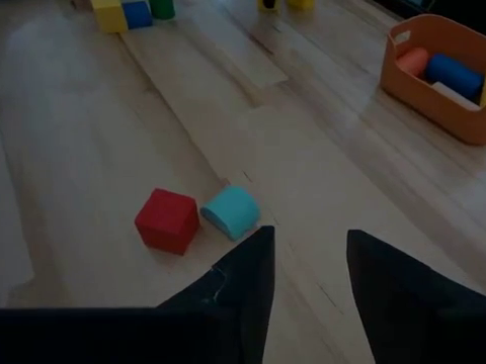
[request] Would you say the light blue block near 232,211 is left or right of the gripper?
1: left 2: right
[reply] 1: left
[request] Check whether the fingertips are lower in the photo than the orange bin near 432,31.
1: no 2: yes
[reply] 2: yes
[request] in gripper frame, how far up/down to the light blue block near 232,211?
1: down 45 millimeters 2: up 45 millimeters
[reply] 1: down 45 millimeters
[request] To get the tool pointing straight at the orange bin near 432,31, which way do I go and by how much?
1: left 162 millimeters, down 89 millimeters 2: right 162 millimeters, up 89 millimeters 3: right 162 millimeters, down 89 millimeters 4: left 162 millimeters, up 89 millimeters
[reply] 2: right 162 millimeters, up 89 millimeters
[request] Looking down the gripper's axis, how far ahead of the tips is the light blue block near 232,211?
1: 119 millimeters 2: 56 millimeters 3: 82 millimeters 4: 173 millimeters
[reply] 1: 119 millimeters
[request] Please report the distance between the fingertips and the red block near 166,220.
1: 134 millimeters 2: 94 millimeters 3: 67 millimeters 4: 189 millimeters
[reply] 1: 134 millimeters
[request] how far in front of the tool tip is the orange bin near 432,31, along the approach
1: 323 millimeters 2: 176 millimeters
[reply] 1: 323 millimeters
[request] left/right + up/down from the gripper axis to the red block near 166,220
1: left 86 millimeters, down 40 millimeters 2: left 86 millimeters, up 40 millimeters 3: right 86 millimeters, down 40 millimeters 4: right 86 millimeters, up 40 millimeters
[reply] 1: left 86 millimeters, down 40 millimeters
